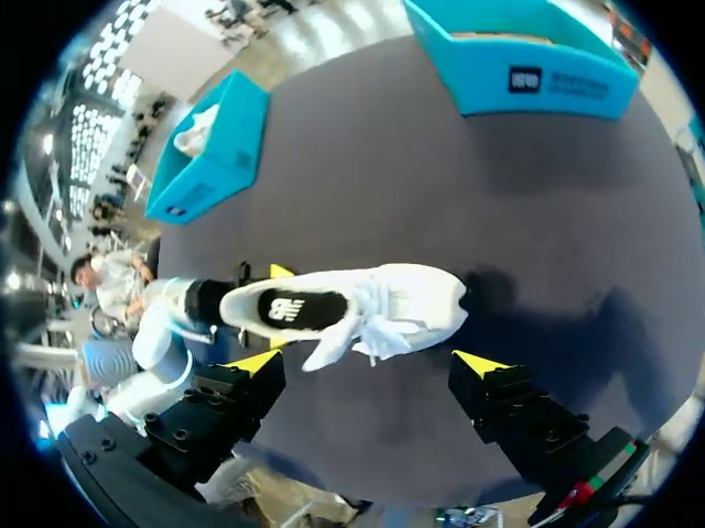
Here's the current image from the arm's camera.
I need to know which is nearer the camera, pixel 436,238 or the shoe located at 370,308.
The shoe located at 370,308
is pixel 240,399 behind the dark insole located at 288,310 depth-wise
No
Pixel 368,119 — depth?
33.6 cm
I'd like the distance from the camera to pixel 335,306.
28.6 cm
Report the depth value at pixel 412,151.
30.4 cm
